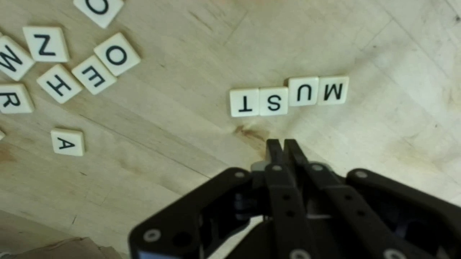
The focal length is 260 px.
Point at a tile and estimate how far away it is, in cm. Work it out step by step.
Location: (68, 142)
Opposite edges: (52, 140), (83, 144)
Size in pixels = √((83 - 52)² + (144 - 140)²) = 31 px
Physical size ≈ 2.0 cm
Depth = focal length · physical size / size in pixels = 260 · 2.0 / 31 = 16.8 cm
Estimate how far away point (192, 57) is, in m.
0.157
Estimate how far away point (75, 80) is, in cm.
15.8
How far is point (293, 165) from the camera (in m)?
0.150
